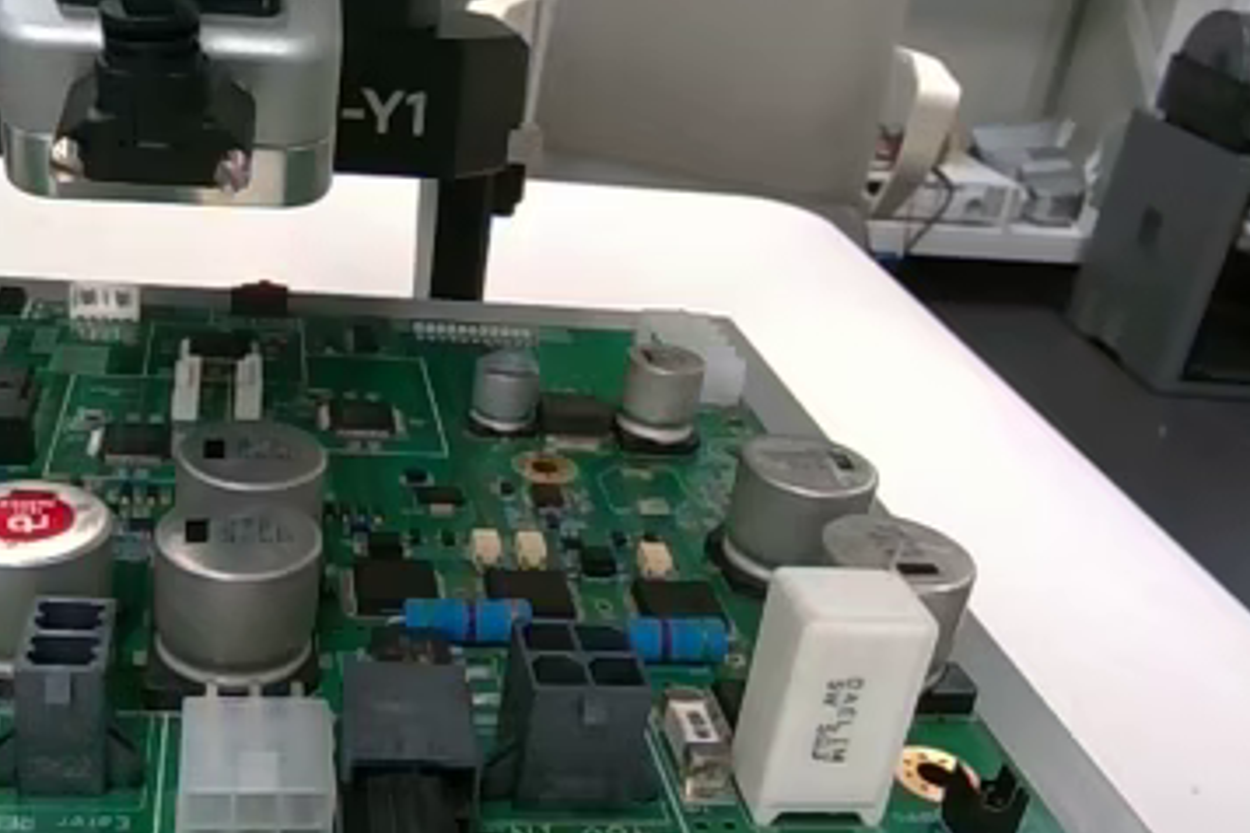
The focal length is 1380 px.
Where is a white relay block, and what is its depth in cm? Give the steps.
Pixel: (831, 694)
Endpoints: (807, 809), (863, 571)
Apparent size = sqrt((863 - 807)^2 + (809 - 571)^2) = 244 px
Actual size ≈ 2.4 cm
Distance from the camera = focal length * actual size / apparent size = 1380 * 2.4 / 244 = 13.6 cm
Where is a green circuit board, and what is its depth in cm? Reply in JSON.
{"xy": [421, 376], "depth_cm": 22.7}
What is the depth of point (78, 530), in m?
0.145
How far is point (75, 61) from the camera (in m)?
0.165
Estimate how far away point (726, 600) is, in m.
0.171
